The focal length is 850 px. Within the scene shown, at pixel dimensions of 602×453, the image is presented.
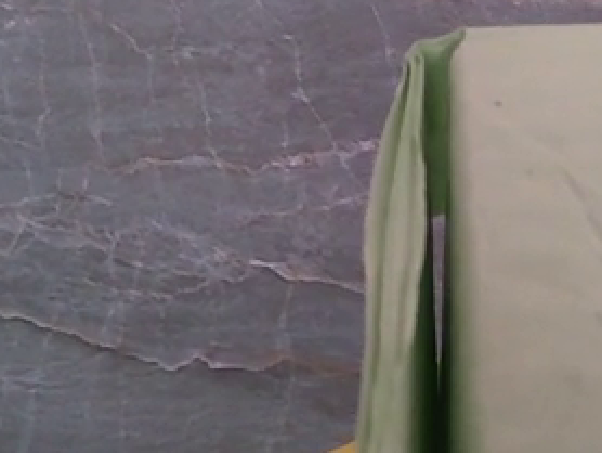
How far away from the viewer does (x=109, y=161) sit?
0.607 feet

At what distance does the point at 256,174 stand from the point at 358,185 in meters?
0.022

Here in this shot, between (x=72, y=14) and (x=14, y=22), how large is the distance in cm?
1.2

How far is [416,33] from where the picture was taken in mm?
203

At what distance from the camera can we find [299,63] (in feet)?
0.648

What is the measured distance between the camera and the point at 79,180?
0.183 m

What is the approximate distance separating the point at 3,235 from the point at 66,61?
0.042 metres

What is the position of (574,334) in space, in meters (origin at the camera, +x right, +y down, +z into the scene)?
(0.023, 0.009, 0.071)

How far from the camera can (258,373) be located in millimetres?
167

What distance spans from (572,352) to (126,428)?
10.9 centimetres

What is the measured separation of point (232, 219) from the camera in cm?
18.0

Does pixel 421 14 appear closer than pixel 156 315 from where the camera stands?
No

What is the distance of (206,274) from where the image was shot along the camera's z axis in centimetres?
17.5

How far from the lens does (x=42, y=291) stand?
0.566ft

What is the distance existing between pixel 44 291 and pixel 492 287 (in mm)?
117

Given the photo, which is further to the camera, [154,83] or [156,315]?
[154,83]

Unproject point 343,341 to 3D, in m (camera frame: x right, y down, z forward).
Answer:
(0.009, 0.022, 0.170)

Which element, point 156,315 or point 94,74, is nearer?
point 156,315

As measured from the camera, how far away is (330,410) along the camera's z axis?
0.164 meters

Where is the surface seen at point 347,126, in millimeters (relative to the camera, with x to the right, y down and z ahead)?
(11, -22, 191)
